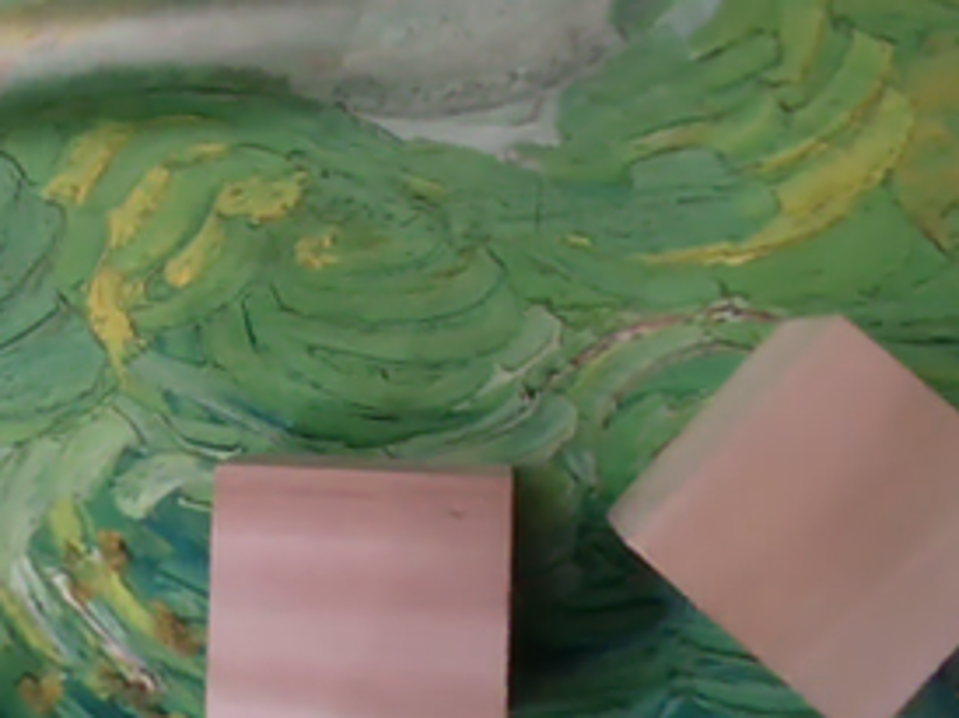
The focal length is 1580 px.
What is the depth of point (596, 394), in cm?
36.6
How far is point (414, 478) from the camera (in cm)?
31.3
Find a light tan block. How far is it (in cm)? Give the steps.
Pixel: (838, 516)
Edge pixels: (734, 635), (942, 403)
Size in the image = sqrt((942 - 734)^2 + (635 - 403)^2) = 312 px
Physical size: about 5.9 cm
Depth = focal length * physical size / size in the image = 1580 * 5.9 / 312 = 29.9 cm
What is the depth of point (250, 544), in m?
0.319
